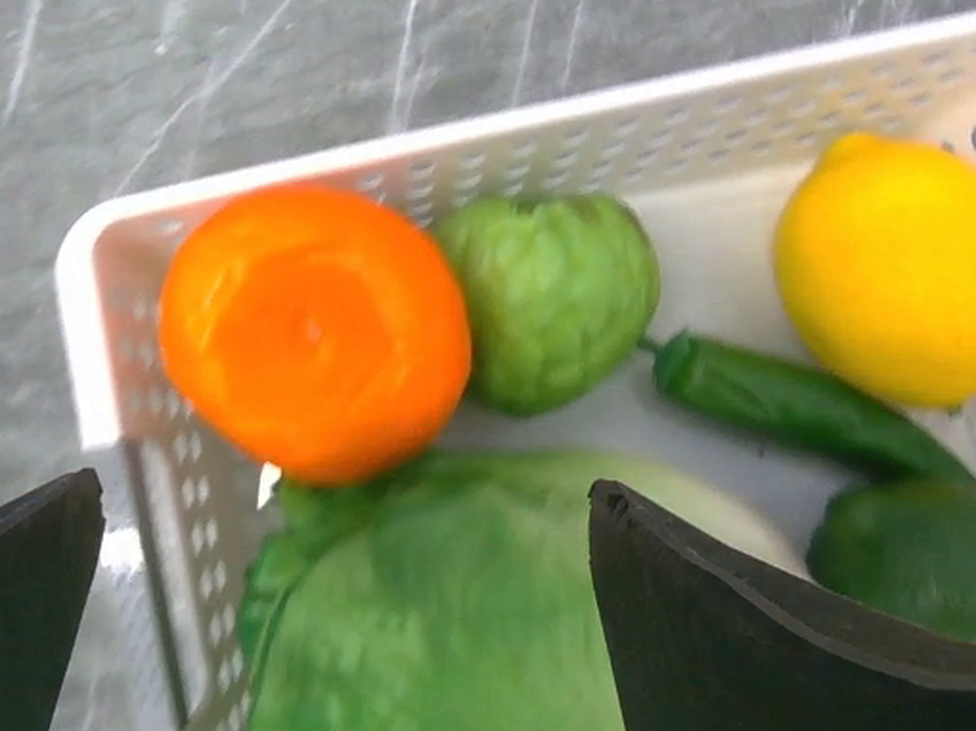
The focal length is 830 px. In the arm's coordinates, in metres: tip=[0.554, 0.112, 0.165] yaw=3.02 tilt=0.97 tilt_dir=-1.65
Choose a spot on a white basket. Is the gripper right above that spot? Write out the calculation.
White basket: at (693, 90)
Where the gripper would land: (367, 490)
Gap right in the picture: about 0.088 m
Gap up in the picture: about 0.105 m
Picture right, in the arm's axes = (cos(yaw), sin(yaw)) = (cos(3.02), sin(3.02)) = (-0.993, 0.121)
Picture up, in the arm's axes = (-sin(yaw), cos(yaw)) = (-0.121, -0.993)
Move = gap right * picture right + gap up * picture up = 0.088 * (-0.993, 0.121) + 0.105 * (-0.121, -0.993) = (-0.100, -0.094) m
Goal = tip + move = (0.554, 0.112) + (-0.100, -0.094) = (0.454, 0.018) m
Length of the move = sqrt((-0.100)^2 + (-0.094)^2) = 0.137 m
Lined up (within 0.02 m)? 0.137 >= 0.02, so no
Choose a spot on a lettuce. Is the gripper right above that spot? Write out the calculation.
Lettuce: at (444, 664)
Where the gripper would land: (367, 490)
Gap right in the picture: about 0.019 m
Gap up in the picture: about -0.041 m
Picture right, in the arm's axes = (cos(yaw), sin(yaw)) = (cos(3.02), sin(3.02)) = (-0.993, 0.121)
Picture up, in the arm's axes = (-sin(yaw), cos(yaw)) = (-0.121, -0.993)
Move = gap right * picture right + gap up * picture up = 0.019 * (-0.993, 0.121) + (-0.041) * (-0.121, -0.993) = (-0.014, 0.043) m
Goal = tip + move = (0.554, 0.112) + (-0.014, 0.043) = (0.540, 0.155) m
Length of the move = sqrt((-0.014)^2 + 0.043^2) = 0.045 m
Lined up (within 0.02 m)? 0.045 >= 0.02, so no
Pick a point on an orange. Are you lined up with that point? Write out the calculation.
Orange: at (316, 332)
Where the gripper would land: (367, 490)
Gap right in the picture: about -0.012 m
Gap up in the picture: about 0.039 m
Picture right, in the arm's axes = (cos(yaw), sin(yaw)) = (cos(3.02), sin(3.02)) = (-0.993, 0.121)
Picture up, in the arm's axes = (-sin(yaw), cos(yaw)) = (-0.121, -0.993)
Move = gap right * picture right + gap up * picture up = -0.012 * (-0.993, 0.121) + 0.039 * (-0.121, -0.993) = (0.007, -0.040) m
Goal = tip + move = (0.554, 0.112) + (0.007, -0.040) = (0.561, 0.072) m
Length of the move = sqrt(0.007^2 + (-0.040)^2) = 0.041 m
Lined up (within 0.02 m)? 0.041 >= 0.02, so no
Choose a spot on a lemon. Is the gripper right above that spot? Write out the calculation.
Lemon: at (904, 265)
Where the gripper would land: (367, 490)
Gap right in the picture: about 0.154 m
Gap up in the picture: about 0.064 m
Picture right, in the arm's axes = (cos(yaw), sin(yaw)) = (cos(3.02), sin(3.02)) = (-0.993, 0.121)
Picture up, in the arm's axes = (-sin(yaw), cos(yaw)) = (-0.121, -0.993)
Move = gap right * picture right + gap up * picture up = 0.154 * (-0.993, 0.121) + 0.064 * (-0.121, -0.993) = (-0.161, -0.045) m
Goal = tip + move = (0.554, 0.112) + (-0.161, -0.045) = (0.393, 0.067) m
Length of the move = sqrt((-0.161)^2 + (-0.045)^2) = 0.167 m
Lined up (within 0.02 m)? 0.167 >= 0.02, so no
